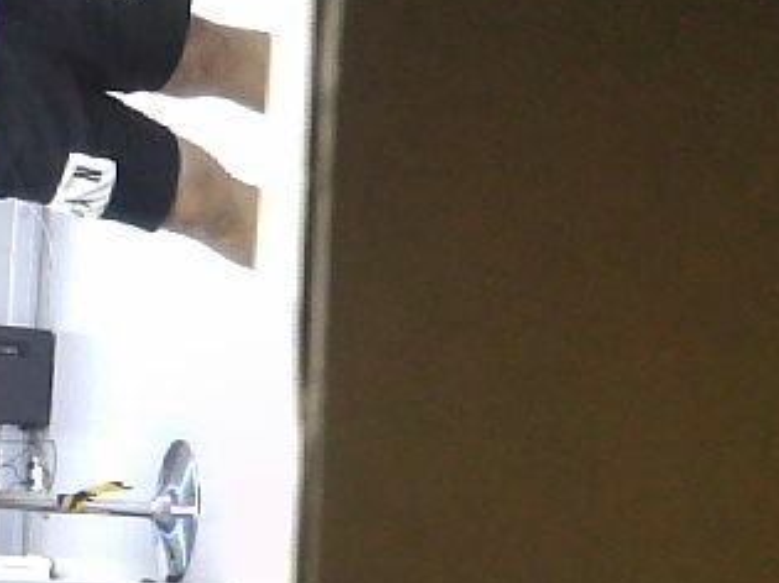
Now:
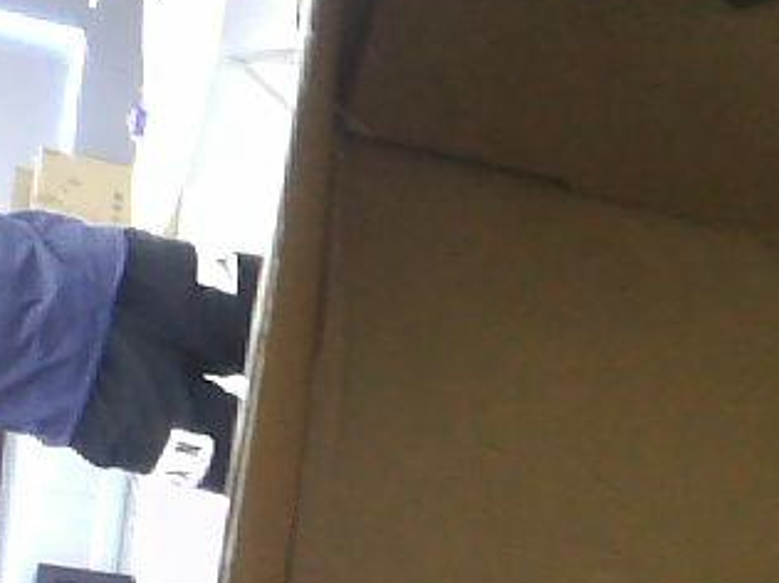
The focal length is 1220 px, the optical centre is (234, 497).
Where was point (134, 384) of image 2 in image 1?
[25, 101]
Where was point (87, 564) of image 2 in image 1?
[5, 320]
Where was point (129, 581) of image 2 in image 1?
[49, 336]
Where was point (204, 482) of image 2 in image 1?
[108, 212]
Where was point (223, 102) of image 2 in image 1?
out of view
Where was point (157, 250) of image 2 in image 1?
out of view
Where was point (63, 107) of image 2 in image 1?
out of view
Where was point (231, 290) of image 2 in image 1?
out of view
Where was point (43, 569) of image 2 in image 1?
out of view
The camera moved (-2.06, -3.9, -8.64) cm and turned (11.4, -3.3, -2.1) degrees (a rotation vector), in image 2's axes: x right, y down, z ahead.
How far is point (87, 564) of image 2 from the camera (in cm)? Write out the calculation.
Match in image 1: (5, 320)
Lens distortion: small
Without the rotation = (5, 320) rotated by (-11.4, 3.3, 2.1) degrees = (81, 558)
Disparity in x = 81 - 87 = -6 px, too small to triangulate
Estimated depth: about 621.1 cm
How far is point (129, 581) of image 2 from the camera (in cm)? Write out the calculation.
Match in image 1: (49, 336)
Lens distortion: small
Without the rotation = (49, 336) rotated by (-11.4, 3.3, 2.1) degrees = (123, 575)
Disparity in x = 123 - 129 = -6 px, too small to triangulate
Estimated depth: about 610.9 cm
